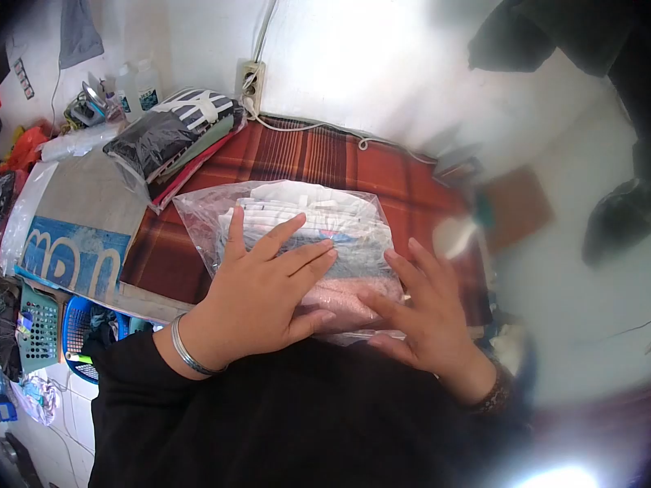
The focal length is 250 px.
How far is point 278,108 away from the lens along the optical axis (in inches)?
28.50

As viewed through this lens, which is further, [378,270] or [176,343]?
[378,270]

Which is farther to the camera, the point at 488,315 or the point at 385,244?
the point at 488,315

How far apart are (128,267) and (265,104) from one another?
632 millimetres

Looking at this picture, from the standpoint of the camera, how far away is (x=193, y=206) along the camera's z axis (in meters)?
0.21

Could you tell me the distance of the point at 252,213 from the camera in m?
0.28

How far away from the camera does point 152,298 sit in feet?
1.49

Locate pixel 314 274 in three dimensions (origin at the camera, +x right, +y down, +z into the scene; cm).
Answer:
(-1.1, 3.0, 24.6)

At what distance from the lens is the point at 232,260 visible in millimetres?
221

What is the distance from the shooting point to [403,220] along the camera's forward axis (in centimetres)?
69.4

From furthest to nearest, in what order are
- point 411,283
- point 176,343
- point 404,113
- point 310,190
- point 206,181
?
1. point 404,113
2. point 206,181
3. point 310,190
4. point 411,283
5. point 176,343

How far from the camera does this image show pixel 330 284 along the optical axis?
0.26 metres

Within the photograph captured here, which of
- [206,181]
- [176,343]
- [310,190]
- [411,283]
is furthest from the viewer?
[206,181]

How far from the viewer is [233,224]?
225 mm

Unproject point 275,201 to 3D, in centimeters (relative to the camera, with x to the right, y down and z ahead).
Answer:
(-6.3, -5.5, 31.1)

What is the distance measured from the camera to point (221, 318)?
198 mm

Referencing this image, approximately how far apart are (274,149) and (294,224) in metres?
0.52

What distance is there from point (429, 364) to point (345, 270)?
14.1cm

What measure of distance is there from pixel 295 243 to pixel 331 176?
46.1 cm

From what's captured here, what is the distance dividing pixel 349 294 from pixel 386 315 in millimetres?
46

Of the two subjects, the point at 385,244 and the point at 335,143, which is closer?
the point at 385,244

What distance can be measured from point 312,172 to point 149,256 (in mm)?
480

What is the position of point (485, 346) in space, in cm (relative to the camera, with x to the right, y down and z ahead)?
(44.8, 28.0, 54.9)
